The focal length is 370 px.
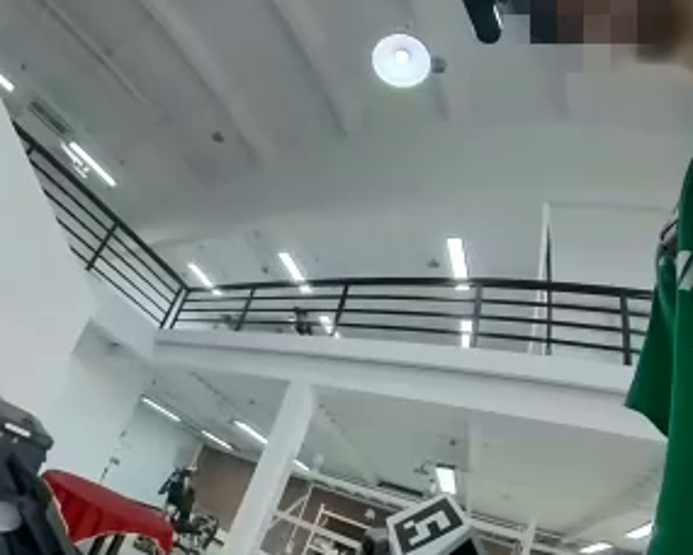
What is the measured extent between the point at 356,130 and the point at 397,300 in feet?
8.952

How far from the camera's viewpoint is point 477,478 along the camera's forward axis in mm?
4810

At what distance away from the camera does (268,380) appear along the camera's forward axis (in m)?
3.778

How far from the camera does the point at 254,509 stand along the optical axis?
2.656m

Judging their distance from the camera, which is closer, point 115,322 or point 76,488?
point 76,488

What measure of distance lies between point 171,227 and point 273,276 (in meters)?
2.270

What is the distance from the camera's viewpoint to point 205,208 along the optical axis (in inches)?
258.90

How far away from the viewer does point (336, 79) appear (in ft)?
16.741

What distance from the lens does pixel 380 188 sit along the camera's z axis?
18.125 feet

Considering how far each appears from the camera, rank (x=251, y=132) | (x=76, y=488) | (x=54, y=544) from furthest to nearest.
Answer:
(x=251, y=132) > (x=76, y=488) > (x=54, y=544)

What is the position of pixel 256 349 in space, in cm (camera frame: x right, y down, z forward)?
(-91.5, 73.6, 379.8)

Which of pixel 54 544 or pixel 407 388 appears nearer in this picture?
pixel 54 544

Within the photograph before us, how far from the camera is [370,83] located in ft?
16.723

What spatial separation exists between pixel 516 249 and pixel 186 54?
530.1 cm

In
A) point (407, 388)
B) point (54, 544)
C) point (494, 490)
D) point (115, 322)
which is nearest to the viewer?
point (54, 544)

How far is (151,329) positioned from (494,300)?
156.45 inches

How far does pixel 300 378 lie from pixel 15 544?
291.1 cm

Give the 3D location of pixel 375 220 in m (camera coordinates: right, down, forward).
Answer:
(0.449, -0.865, 6.066)

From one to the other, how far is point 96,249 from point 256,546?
383.2 centimetres

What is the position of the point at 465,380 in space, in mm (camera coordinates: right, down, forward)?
(964, 763, 2996)

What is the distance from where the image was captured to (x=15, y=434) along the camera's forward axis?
103.2 cm

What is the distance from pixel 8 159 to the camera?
1.775 m

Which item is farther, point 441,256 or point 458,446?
point 441,256
